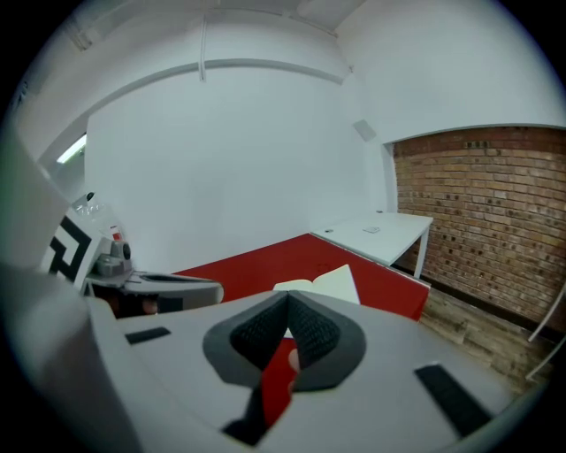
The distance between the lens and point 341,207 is 109.6 centimeters.
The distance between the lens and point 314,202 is 99.1 centimeters.
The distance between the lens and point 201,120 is 62.9 centimeters.
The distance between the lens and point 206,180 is 71.1 centimeters.
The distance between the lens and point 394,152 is 104.0 centimeters.
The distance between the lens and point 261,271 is 62.3 centimeters.
